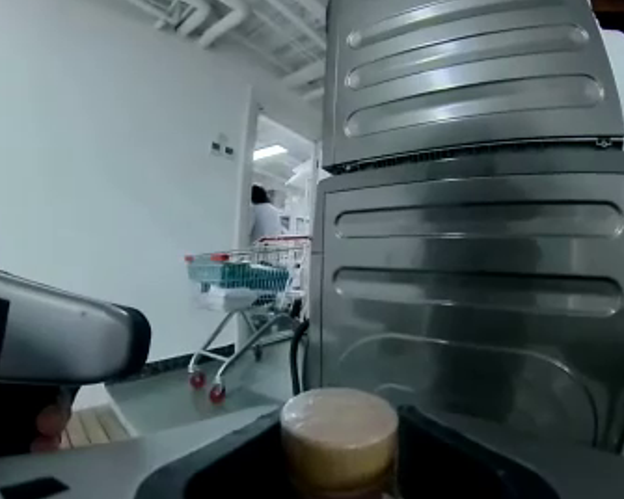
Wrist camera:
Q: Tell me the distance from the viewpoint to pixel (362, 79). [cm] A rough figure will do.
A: 45 centimeters.
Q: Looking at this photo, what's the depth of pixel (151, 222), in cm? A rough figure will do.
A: 157 centimeters.
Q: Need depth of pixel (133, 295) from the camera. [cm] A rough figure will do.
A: 148 centimeters.
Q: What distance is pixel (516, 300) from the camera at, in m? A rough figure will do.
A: 0.29 meters.
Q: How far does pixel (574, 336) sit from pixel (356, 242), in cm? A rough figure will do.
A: 33 centimeters.
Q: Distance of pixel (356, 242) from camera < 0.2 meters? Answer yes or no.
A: No.
